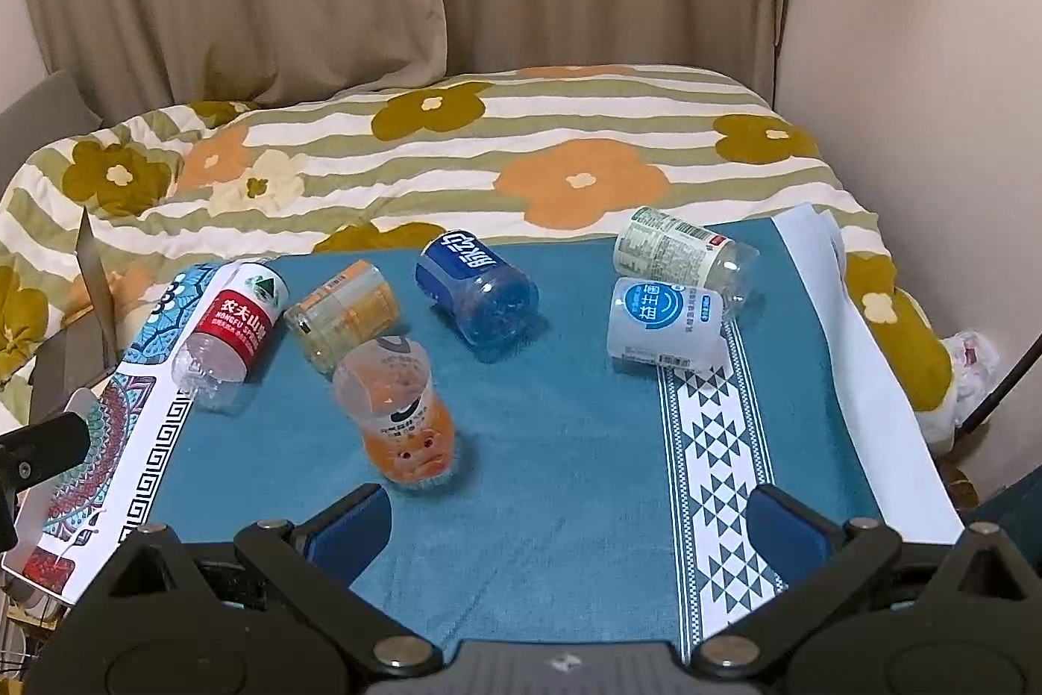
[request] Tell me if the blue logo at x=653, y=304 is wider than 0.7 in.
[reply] Yes
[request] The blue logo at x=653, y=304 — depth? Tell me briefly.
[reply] About 14 in.
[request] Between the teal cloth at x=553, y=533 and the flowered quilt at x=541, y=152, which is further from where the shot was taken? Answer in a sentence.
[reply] That would be the flowered quilt.
